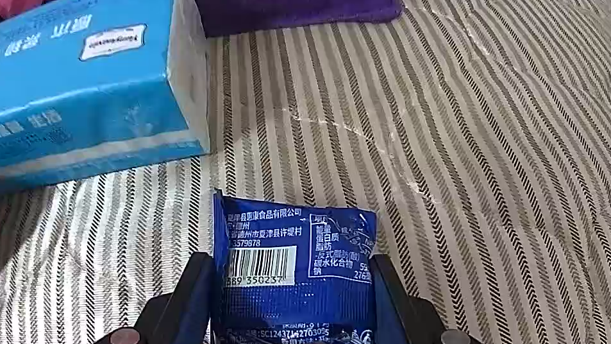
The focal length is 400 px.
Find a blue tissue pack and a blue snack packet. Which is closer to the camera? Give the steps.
Blue tissue pack: at (95, 81), depth ≈ 13.0 cm
Blue snack packet: at (294, 275), depth ≈ 10.4 cm
Comparison: 10.4 < 13.0
Answer: blue snack packet
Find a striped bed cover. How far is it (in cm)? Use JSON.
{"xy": [547, 180], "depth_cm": 15.4}
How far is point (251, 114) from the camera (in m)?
0.187
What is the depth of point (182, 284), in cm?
9.7
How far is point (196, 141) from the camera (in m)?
0.164
